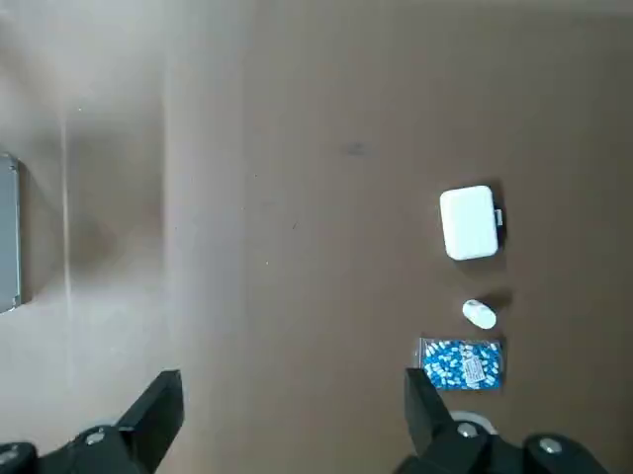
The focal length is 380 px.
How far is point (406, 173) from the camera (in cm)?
60.7
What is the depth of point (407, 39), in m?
0.589
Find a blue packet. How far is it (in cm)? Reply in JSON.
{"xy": [456, 364], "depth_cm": 62.5}
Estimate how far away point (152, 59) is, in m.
0.597
